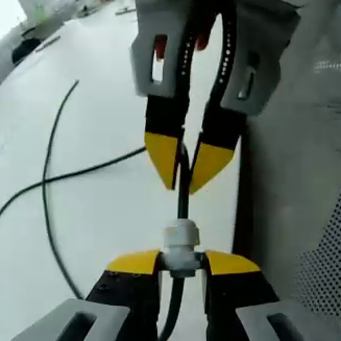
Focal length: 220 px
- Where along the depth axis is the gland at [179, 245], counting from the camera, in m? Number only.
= 0.113
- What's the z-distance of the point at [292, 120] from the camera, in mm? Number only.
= 271
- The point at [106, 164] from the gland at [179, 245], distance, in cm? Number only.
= 23.2
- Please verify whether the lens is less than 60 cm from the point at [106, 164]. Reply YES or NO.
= YES.
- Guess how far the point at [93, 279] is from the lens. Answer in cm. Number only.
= 23.0
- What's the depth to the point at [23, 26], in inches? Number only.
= 78.3
